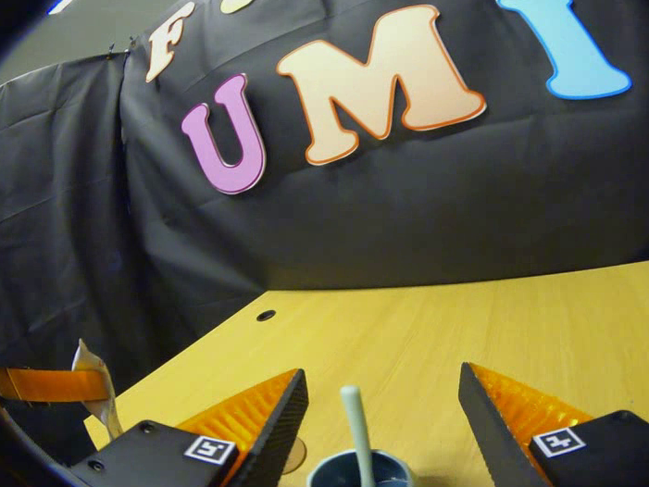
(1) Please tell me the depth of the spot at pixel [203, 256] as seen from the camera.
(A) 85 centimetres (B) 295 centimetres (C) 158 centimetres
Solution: (A)
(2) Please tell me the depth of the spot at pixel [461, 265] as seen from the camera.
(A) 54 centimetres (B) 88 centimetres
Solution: (A)
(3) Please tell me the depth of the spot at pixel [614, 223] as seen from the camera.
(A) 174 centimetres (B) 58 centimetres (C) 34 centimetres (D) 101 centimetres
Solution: (C)
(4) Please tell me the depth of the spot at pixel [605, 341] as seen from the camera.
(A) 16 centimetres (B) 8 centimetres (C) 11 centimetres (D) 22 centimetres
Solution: (D)
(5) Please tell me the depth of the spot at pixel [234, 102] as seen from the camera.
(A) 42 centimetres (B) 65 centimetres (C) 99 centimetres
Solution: (B)
